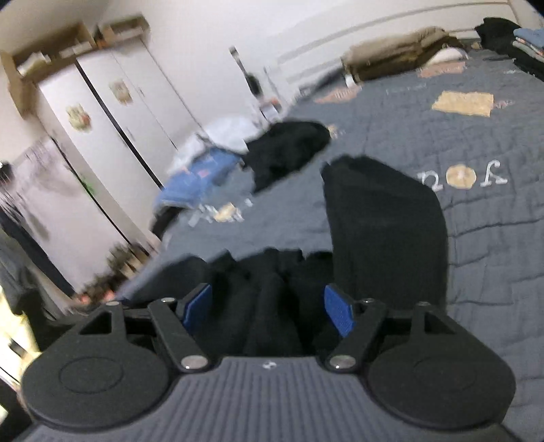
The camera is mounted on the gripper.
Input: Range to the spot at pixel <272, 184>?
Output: 25.2 in
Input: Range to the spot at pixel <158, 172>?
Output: 77.1 in
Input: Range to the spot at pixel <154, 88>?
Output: 74.3 in
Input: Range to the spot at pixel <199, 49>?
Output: 66.3 in
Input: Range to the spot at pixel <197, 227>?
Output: 26.3 in
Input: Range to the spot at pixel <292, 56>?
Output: 56.0 in
